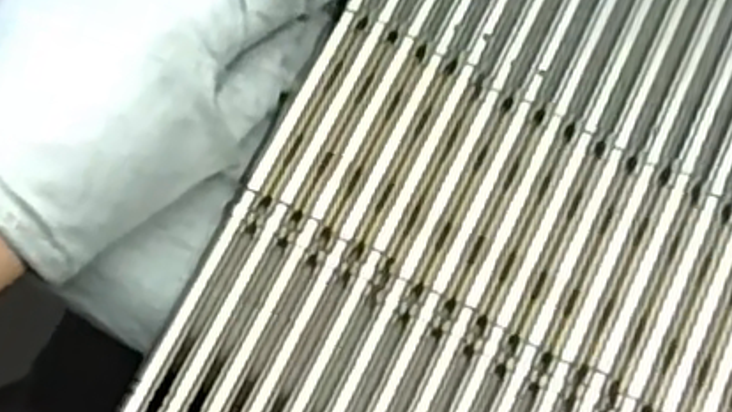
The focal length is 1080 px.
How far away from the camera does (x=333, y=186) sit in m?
0.318

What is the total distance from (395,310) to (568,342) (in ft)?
0.160

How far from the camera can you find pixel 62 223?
0.895 ft

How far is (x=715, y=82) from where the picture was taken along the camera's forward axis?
0.351 meters

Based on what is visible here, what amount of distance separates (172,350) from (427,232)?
0.081 m

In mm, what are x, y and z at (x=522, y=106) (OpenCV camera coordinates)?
(46, -30, 336)

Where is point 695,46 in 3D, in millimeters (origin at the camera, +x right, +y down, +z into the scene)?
(101, -50, 353)

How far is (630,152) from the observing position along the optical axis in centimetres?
33.9

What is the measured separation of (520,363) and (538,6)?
0.111 metres

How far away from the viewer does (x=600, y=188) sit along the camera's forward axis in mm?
334

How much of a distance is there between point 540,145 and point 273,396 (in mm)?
109

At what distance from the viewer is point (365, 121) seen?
1.069 feet

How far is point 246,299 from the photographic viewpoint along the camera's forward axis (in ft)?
1.004

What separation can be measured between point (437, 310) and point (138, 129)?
100 millimetres

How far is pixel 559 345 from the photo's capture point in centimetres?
31.9

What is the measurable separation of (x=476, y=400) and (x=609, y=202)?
71mm

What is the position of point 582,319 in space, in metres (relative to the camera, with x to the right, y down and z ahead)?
(0.060, 0.031, 0.322)

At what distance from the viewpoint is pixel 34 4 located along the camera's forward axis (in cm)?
28.7
